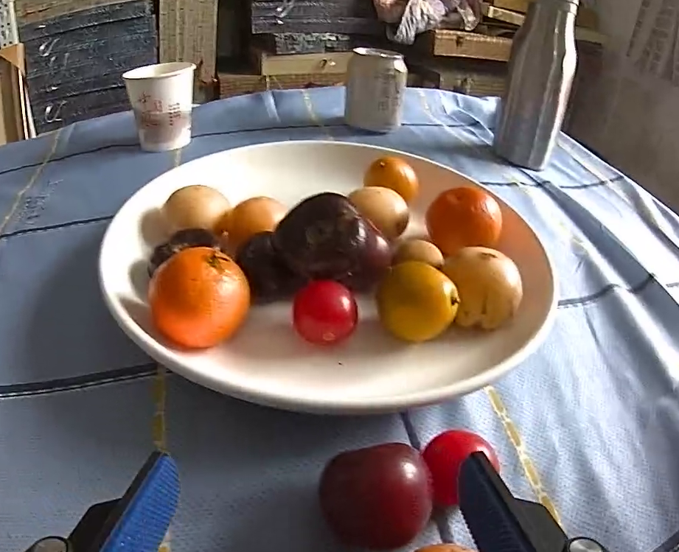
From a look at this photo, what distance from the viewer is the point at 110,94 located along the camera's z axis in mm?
1120

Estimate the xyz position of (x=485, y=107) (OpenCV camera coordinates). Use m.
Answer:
(0.211, -0.249, 0.606)

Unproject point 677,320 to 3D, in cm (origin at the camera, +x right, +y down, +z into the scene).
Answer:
(24.8, 2.2, 26.3)

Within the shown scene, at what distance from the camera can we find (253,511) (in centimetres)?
15.3

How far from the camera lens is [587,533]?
0.15 metres

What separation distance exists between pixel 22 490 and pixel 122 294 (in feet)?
0.34

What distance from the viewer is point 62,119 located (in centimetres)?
109.9

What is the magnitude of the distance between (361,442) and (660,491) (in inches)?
6.09

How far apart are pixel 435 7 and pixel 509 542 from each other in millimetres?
1404

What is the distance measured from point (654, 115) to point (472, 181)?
1.45 m

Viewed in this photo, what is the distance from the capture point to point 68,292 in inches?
9.68

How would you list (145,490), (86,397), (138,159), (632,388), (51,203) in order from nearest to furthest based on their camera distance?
(145,490)
(86,397)
(632,388)
(51,203)
(138,159)

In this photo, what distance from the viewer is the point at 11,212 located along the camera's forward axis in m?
0.33

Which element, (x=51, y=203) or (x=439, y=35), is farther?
(x=439, y=35)

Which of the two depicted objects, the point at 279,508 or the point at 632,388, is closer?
the point at 279,508

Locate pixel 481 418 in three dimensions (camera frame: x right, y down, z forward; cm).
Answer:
(6.7, 6.5, 19.7)

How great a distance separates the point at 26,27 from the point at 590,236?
1.38 meters

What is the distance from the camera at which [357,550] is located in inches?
5.67

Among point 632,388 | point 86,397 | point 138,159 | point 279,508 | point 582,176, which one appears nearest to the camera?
point 279,508

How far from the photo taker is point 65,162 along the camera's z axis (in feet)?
1.35

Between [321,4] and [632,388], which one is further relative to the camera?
[321,4]

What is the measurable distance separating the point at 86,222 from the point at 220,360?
0.20 m

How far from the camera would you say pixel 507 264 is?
0.724 feet
